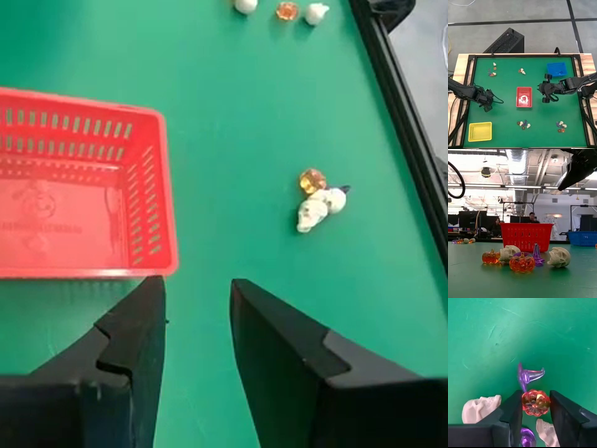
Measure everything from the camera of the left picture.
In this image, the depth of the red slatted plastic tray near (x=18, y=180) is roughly 10.3 inches.
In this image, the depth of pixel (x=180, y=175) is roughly 13.1 inches.
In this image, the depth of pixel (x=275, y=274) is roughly 13.4 inches.
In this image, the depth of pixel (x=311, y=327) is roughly 3.0 inches.
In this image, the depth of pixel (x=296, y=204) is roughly 14.9 inches.
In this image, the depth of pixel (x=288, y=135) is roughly 16.0 inches.
